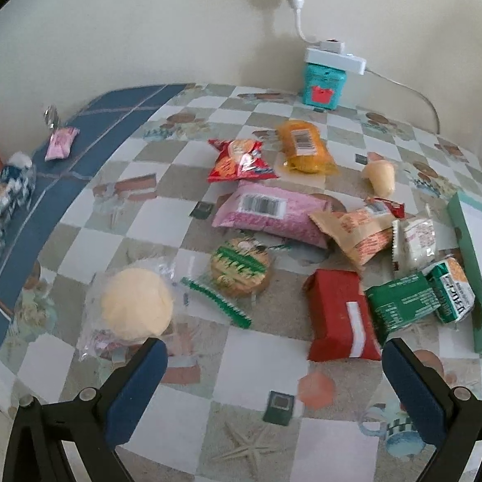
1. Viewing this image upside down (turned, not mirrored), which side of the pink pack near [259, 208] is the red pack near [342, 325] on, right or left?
Left.
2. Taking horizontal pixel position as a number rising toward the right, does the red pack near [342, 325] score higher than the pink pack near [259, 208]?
Yes.
